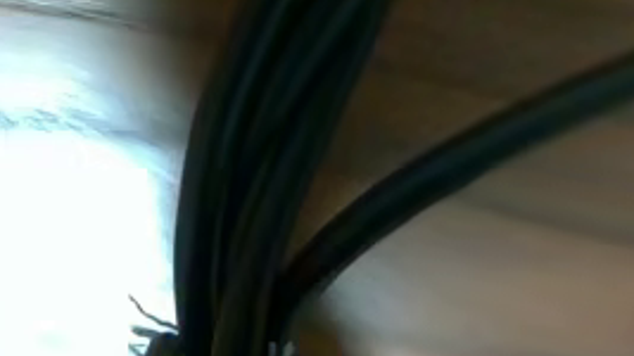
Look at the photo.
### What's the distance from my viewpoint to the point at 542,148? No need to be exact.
0.10 meters.

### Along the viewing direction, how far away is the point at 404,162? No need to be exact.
0.10 meters.

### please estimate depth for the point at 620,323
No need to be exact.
0.11 meters.

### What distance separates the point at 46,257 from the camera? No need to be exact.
0.10 meters.

